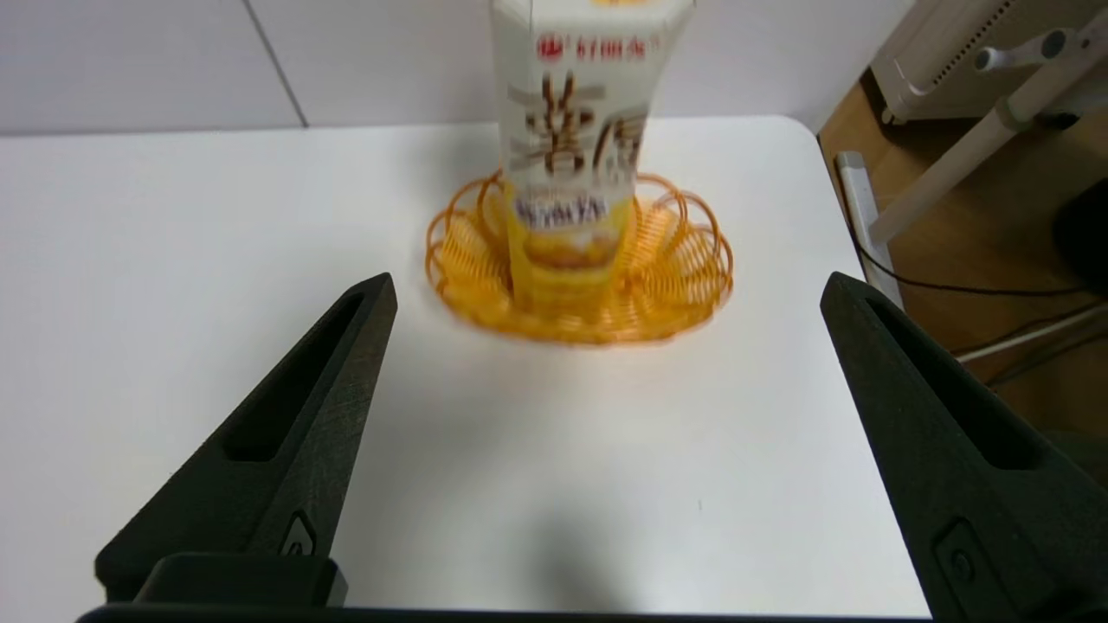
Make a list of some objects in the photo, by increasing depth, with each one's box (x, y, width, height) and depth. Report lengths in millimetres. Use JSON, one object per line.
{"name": "white yellow snack package", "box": [491, 0, 204, 312], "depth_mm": 187}
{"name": "yellow woven basket", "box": [425, 171, 308, 173], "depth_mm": 368}
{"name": "white metal stand", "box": [836, 9, 272, 295], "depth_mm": 748}
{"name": "beige vented appliance", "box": [871, 0, 237, 124], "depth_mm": 1221}

